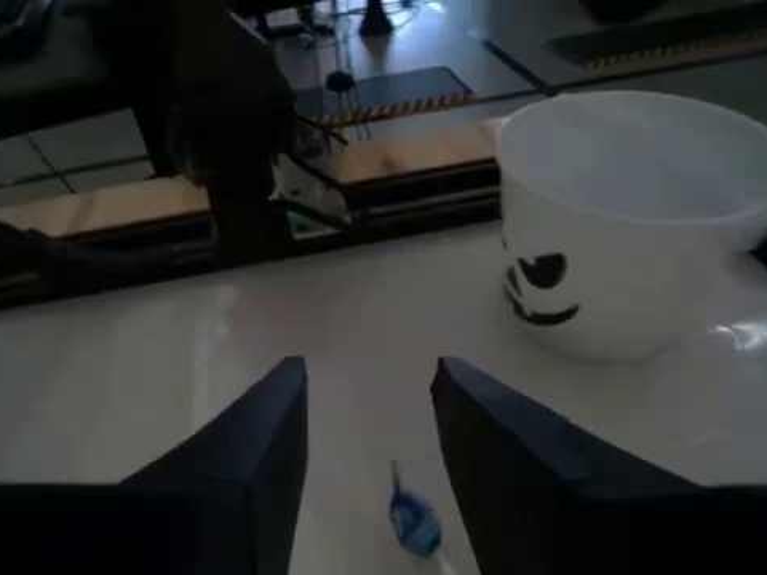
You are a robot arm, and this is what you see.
<question>What is the lateral distance, with direction, from the gripper tips to the blue twisted candy?</question>
<answer>3 centimetres to the right.</answer>
<question>Depth reading at the blue twisted candy?</question>
<answer>25 centimetres.</answer>
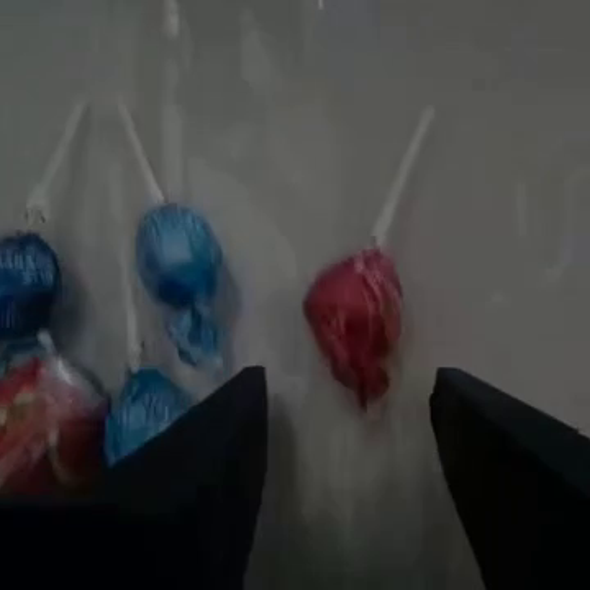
<question>What is the lateral distance, with direction, from the gripper tips to the blue-wrapped lollipops seen at (179, 263)?</question>
<answer>4 centimetres to the left.</answer>
<question>Depth reading at the small red-wrapped lollipop seen at (354, 322)?</question>
<answer>10 centimetres.</answer>
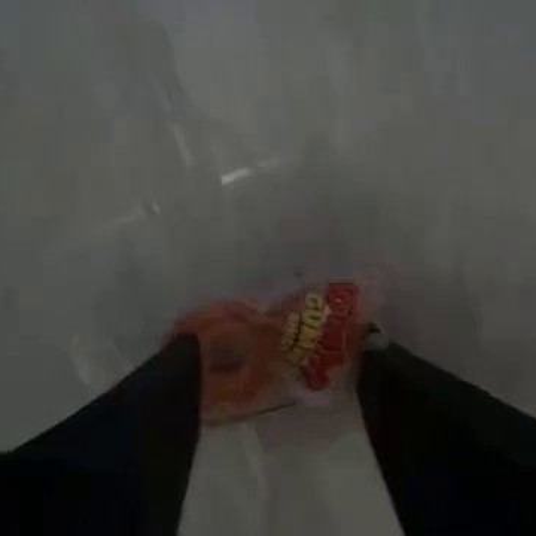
<question>Depth reading at the red-and-orange candy packet seen at (277, 350)?</question>
<answer>10 centimetres.</answer>
